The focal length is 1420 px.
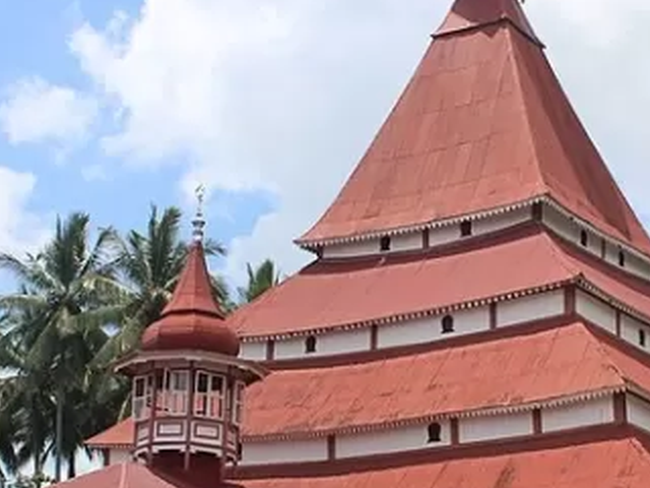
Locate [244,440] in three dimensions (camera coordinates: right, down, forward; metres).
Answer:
(-1.51, 3.72, 27.10)

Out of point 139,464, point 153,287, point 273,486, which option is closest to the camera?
point 139,464

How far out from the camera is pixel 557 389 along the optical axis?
2401 centimetres

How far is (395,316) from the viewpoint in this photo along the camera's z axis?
2800cm

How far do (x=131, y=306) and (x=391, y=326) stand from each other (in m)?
17.7

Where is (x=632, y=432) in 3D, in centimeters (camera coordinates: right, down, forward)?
(514, 315, 2331)

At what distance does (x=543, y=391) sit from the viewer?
2420 centimetres

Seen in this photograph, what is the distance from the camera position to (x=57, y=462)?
45.3m

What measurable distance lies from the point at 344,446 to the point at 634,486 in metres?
6.52

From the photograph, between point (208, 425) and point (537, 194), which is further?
point (537, 194)

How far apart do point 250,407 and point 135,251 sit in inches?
748

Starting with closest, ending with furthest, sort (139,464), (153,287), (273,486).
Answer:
(139,464)
(273,486)
(153,287)

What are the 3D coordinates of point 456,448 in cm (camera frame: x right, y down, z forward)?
(233, 365, 2513)

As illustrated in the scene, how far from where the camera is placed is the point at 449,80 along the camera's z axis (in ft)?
111

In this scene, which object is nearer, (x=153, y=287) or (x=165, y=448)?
(x=165, y=448)

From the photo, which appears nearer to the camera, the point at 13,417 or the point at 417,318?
the point at 417,318

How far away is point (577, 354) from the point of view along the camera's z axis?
80.9 feet

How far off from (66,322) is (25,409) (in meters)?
4.10

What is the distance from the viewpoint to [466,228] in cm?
2974

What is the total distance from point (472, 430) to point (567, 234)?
6.38 m

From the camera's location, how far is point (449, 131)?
32.2 m

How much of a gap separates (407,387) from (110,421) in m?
20.8

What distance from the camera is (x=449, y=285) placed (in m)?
28.2
